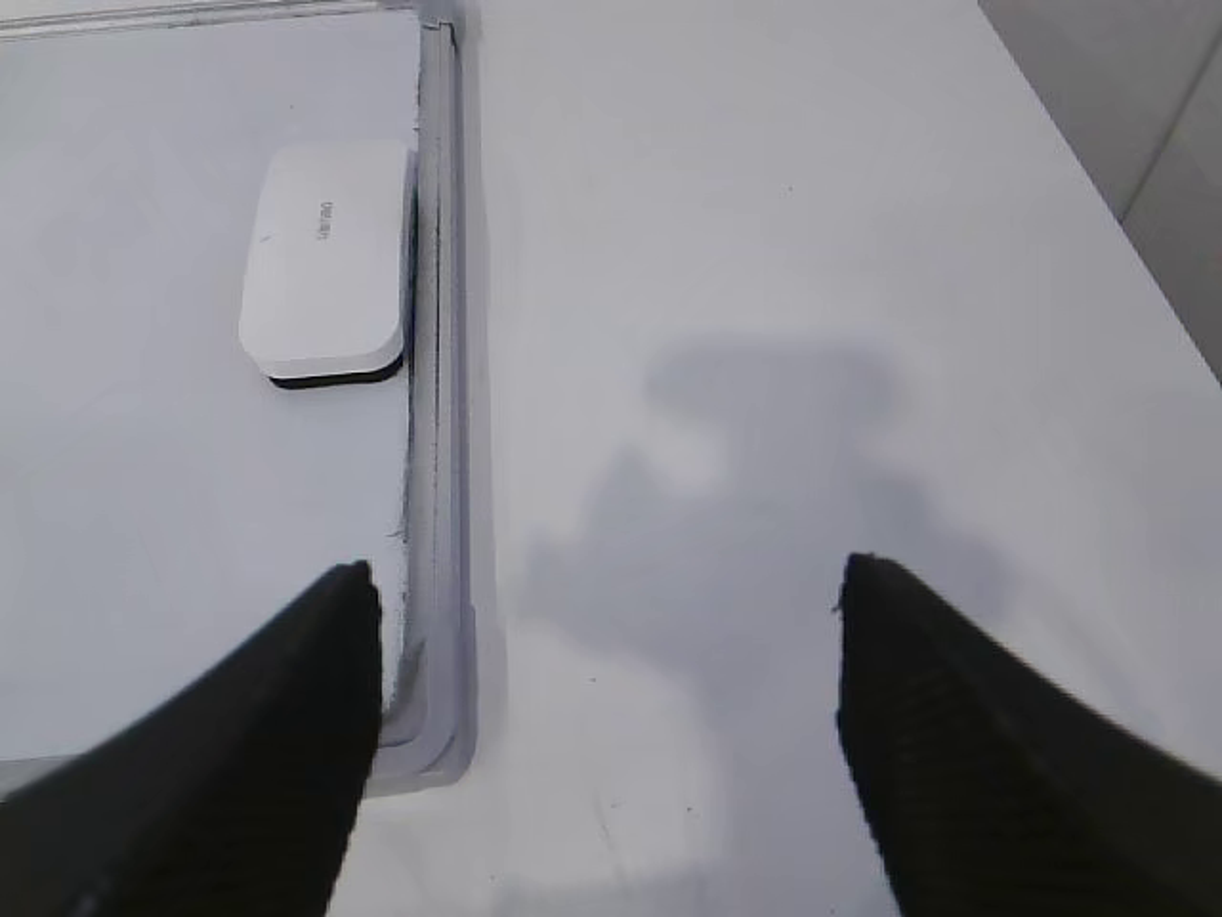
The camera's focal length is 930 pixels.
**Question:** How wide do my fingers need to spread to hold the eraser?
**Answer:** Around 6.4 centimeters.

**Question:** Compare the depth of the bare table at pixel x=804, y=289 and the blackboard. Which is farther?
**Answer:** The bare table.

